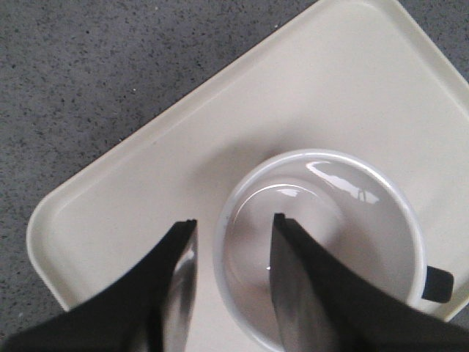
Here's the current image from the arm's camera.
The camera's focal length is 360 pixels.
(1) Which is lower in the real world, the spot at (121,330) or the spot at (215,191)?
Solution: spot at (215,191)
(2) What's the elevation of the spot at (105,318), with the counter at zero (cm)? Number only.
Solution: 18.2
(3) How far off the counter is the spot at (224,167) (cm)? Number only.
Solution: 0.0
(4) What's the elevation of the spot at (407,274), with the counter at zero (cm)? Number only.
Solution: 7.8
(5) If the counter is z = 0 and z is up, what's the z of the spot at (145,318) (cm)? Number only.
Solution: 18.2
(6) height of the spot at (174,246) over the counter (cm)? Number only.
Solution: 15.1
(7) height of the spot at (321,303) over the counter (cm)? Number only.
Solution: 17.3
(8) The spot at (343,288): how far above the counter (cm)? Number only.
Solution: 17.3
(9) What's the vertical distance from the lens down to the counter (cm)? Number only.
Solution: 25.0
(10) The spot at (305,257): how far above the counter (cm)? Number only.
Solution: 15.8
